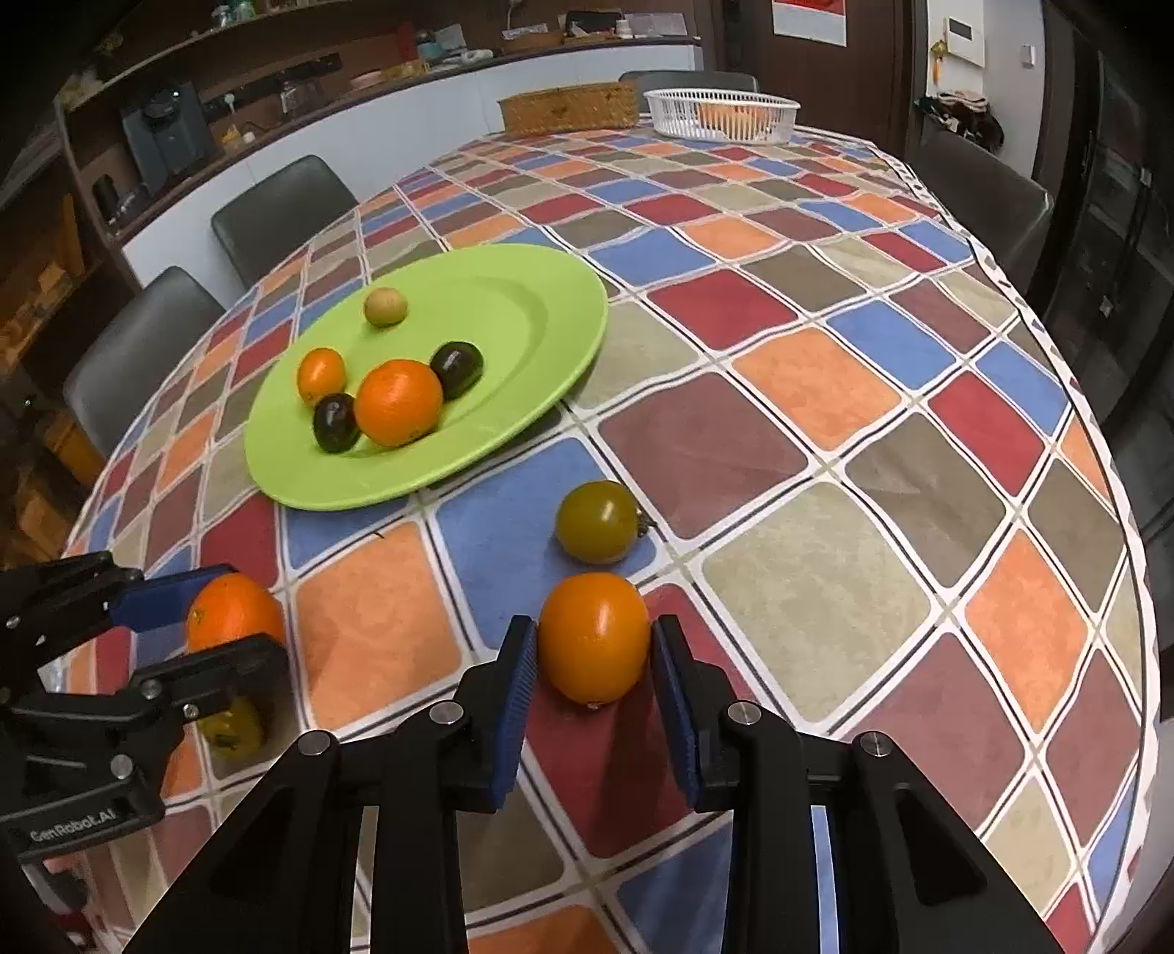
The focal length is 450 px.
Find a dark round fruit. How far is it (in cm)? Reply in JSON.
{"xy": [336, 428], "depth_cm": 18.7}
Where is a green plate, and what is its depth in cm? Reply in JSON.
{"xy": [532, 306], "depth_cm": 23.9}
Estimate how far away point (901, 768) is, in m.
0.06
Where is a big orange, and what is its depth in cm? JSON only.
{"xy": [593, 624], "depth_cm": 11.3}
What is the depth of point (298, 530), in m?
0.18
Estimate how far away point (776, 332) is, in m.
0.22
